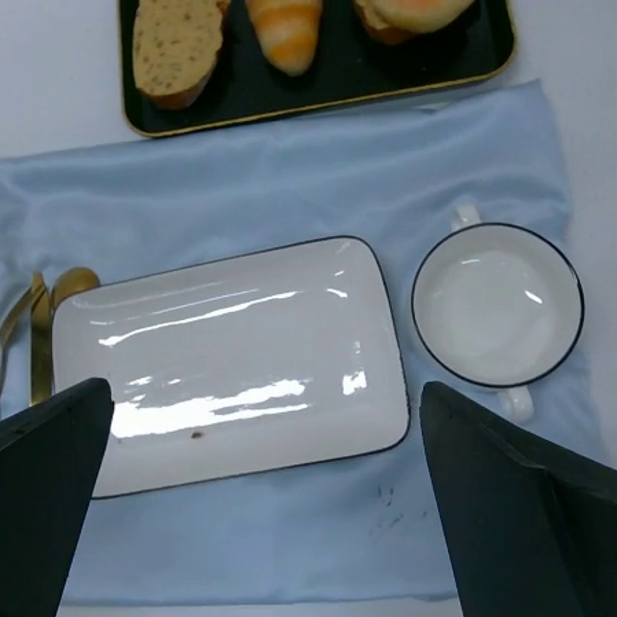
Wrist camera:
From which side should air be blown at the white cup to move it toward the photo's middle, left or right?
right
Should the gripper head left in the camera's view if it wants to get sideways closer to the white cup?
no
